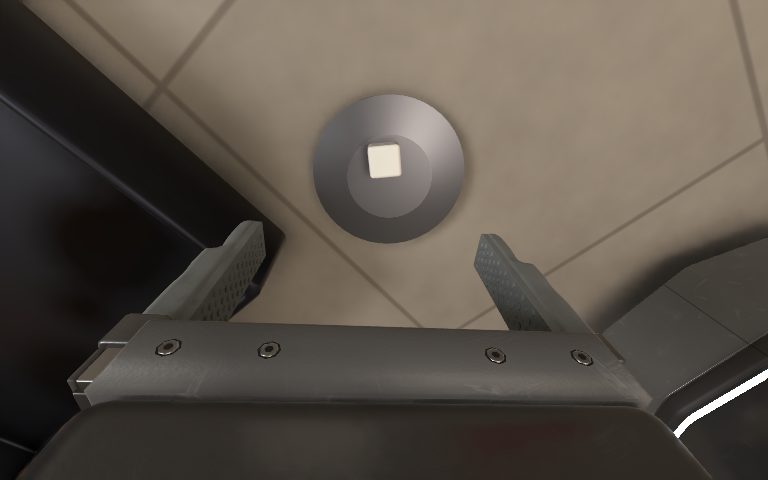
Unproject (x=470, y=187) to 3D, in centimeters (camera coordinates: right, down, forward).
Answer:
(11.0, -6.7, 39.6)

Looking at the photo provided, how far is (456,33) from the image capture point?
32.0 cm

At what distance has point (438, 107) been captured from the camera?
0.35 meters

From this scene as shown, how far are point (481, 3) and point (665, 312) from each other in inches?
17.60

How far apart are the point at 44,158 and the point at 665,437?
0.53 meters

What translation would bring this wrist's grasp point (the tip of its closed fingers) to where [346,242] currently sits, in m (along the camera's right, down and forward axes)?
(-0.045, 0.001, 0.261)

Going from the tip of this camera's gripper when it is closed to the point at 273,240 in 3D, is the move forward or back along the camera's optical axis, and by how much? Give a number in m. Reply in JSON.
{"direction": "forward", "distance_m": 0.214}

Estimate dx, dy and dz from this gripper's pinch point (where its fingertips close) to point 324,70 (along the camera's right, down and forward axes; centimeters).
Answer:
(-5.7, -18.1, 16.6)

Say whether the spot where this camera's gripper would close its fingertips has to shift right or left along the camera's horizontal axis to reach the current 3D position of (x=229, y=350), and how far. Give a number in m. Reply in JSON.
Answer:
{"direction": "left", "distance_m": 0.027}

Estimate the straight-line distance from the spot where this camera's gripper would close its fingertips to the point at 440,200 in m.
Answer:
0.24

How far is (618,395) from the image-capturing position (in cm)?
6.4

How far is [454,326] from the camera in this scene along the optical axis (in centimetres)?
50.3

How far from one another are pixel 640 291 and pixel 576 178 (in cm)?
23.8

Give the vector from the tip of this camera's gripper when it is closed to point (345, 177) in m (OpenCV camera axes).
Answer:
(-0.039, -0.075, 0.202)

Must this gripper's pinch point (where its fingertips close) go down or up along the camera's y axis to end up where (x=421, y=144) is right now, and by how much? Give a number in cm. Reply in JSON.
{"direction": "up", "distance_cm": 11.0}

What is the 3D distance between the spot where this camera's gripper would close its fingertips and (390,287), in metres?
0.31

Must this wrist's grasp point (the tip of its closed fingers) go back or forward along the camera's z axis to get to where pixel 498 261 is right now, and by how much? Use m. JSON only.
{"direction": "back", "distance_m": 0.023}

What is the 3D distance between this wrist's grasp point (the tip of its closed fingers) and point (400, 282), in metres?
0.30

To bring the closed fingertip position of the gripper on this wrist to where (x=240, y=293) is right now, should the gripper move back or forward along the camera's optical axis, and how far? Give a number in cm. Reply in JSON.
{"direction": "back", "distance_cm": 3.5}

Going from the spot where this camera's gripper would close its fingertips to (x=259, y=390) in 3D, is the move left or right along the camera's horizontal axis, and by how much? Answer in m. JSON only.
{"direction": "left", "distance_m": 0.018}
